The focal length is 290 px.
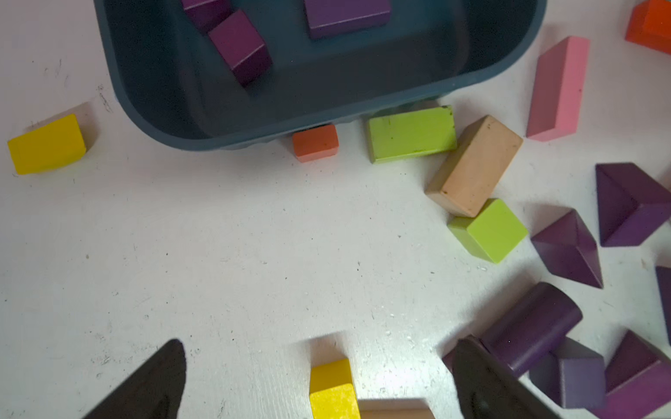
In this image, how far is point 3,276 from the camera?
207 mm

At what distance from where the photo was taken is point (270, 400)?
0.219 meters

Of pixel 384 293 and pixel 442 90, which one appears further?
pixel 384 293

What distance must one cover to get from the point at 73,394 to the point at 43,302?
0.068m

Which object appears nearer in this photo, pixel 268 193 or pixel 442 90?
pixel 442 90

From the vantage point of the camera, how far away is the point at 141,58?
17.0 cm

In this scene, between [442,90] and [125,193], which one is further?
[125,193]

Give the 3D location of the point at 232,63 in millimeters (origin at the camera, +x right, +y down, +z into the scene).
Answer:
(-68, -90, 182)

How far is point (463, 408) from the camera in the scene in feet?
0.309

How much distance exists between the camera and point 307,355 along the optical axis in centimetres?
22.0

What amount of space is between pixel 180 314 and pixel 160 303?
0.68 inches

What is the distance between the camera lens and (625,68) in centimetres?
22.7

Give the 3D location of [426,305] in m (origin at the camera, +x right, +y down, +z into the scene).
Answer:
(0.066, 0.066, 0.223)

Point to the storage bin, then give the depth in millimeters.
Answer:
[135,73], 161 millimeters

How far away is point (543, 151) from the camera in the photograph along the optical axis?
0.738 feet

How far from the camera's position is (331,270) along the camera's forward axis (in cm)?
21.9

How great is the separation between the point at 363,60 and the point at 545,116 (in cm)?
13.2
